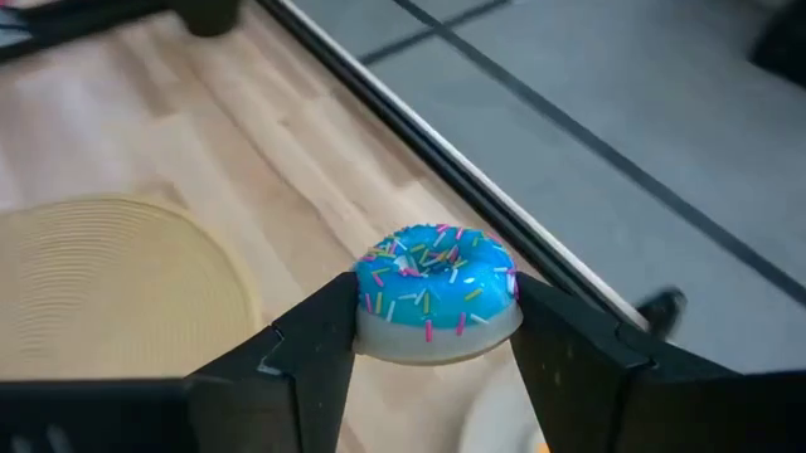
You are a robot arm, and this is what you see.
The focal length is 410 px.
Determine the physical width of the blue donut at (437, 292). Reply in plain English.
The blue donut at (437, 292) is approximately 36mm in width.
